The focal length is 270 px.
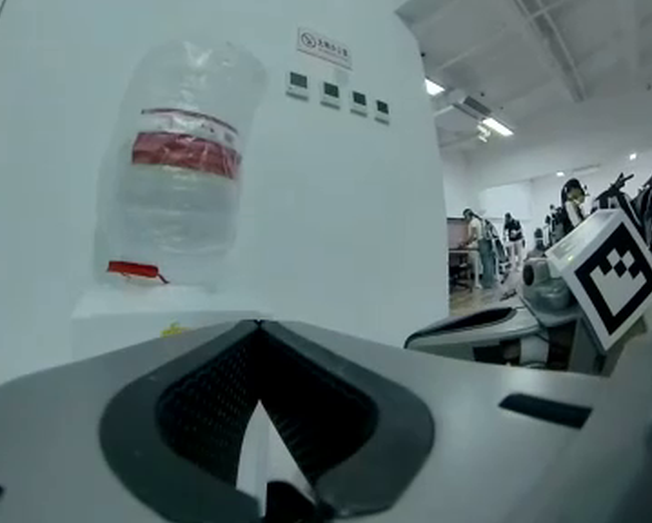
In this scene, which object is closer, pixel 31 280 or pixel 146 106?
pixel 146 106

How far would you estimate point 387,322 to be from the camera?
106.4 cm

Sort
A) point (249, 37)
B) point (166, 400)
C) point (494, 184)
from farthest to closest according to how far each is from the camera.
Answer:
point (494, 184), point (249, 37), point (166, 400)

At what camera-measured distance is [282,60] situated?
737 millimetres

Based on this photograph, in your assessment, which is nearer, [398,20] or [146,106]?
[146,106]

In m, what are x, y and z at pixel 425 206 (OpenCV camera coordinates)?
(0.444, -0.227, 1.194)

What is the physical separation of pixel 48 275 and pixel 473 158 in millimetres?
7622

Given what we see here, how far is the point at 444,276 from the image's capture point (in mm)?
1290

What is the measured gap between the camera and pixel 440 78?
350.9 centimetres

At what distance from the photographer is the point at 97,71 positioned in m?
0.41

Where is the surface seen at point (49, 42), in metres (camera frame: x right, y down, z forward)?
(-0.681, -0.507, 0.313)

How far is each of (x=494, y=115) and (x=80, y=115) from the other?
19.041 feet

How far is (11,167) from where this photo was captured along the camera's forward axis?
13.17 inches

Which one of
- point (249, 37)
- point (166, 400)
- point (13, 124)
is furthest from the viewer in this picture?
point (249, 37)

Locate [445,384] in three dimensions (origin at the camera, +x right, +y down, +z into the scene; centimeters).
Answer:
(3.0, 3.1, 7.0)

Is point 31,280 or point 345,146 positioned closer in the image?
point 31,280

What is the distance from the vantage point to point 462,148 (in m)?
5.93

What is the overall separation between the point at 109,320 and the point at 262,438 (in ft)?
1.08

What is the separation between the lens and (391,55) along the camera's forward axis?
3.535 ft

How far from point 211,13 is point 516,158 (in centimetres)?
703.7

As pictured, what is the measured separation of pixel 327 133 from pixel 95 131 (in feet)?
2.33

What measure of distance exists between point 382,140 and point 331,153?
27.9 cm

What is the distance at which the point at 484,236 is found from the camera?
5.77 metres
